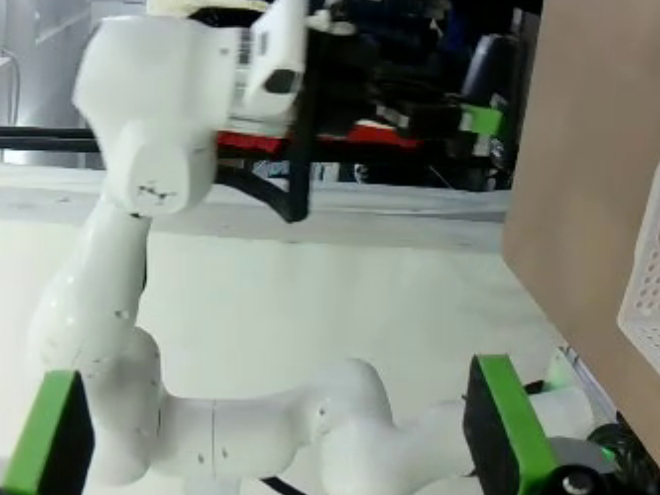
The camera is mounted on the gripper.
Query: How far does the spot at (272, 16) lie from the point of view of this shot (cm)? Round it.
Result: It's roughly 54 cm from the lens.
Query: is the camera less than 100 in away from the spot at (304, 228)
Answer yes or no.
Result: yes
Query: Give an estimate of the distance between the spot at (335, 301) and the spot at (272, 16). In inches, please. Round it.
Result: That's roughly 61 in.
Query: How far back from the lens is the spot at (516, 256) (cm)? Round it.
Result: 99 cm from the camera.
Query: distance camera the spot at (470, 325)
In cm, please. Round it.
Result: I'd say 215 cm.
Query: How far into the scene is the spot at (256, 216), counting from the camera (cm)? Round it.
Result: Roughly 204 cm from the viewpoint.
